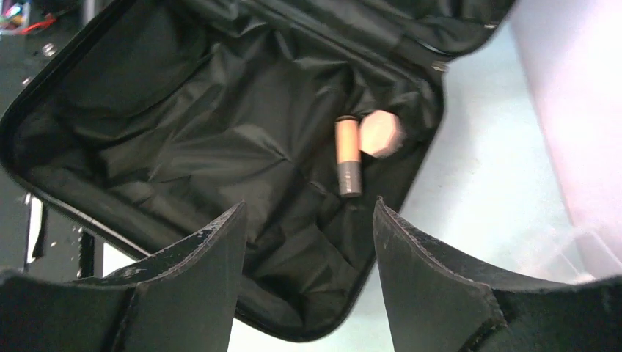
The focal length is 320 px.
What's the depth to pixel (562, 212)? About 20.4 inches.
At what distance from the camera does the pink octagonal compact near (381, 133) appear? About 17.3 inches.
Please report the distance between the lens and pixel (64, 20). About 18.2 inches.
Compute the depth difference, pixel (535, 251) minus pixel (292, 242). About 3.3 inches.
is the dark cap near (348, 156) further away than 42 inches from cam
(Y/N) N.
